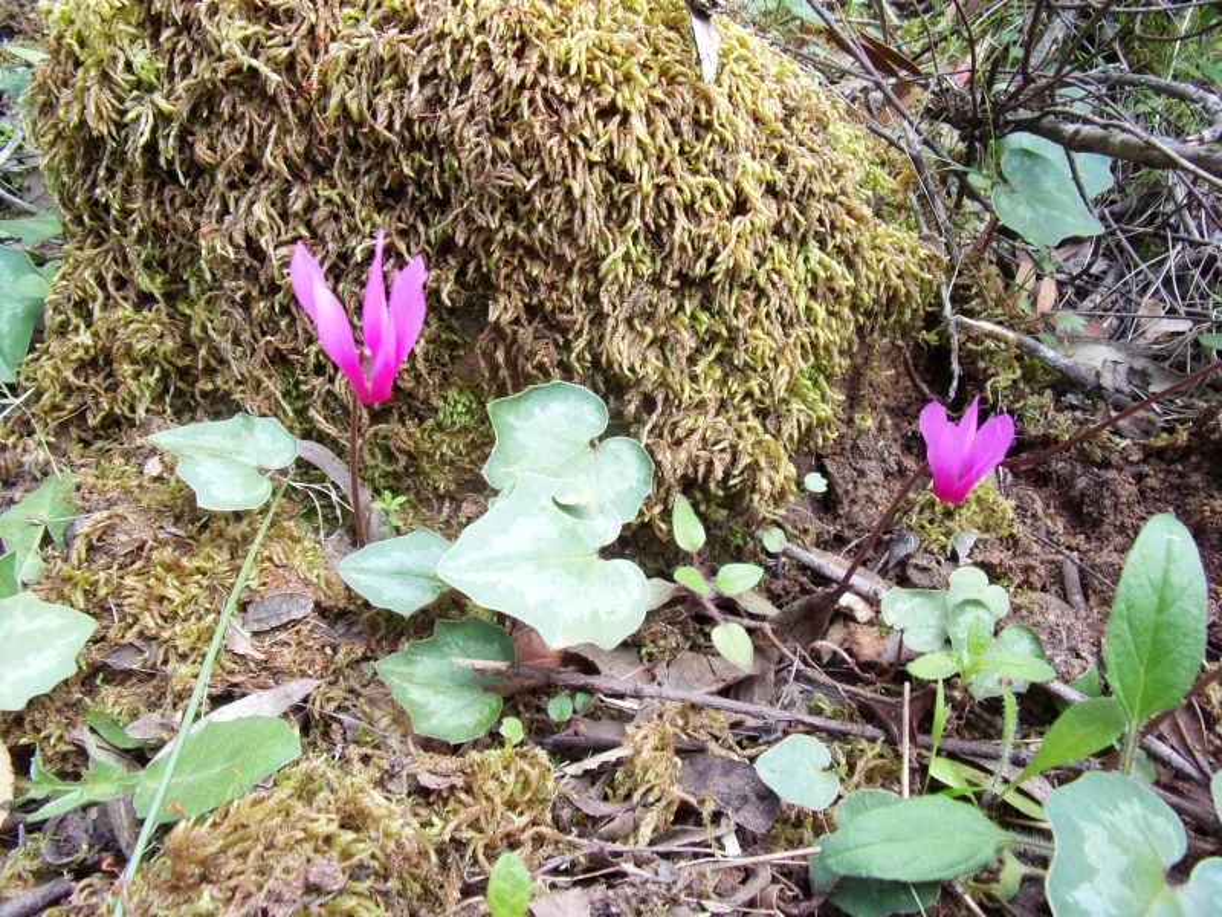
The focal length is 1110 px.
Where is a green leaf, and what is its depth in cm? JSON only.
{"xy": [1157, 621], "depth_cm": 17.4}
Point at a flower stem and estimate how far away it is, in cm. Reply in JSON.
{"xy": [356, 474], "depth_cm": 20.0}
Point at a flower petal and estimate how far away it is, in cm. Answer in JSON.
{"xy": [326, 315], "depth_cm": 17.8}
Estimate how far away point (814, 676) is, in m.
0.214
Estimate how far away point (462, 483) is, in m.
0.237
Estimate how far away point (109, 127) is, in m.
0.226
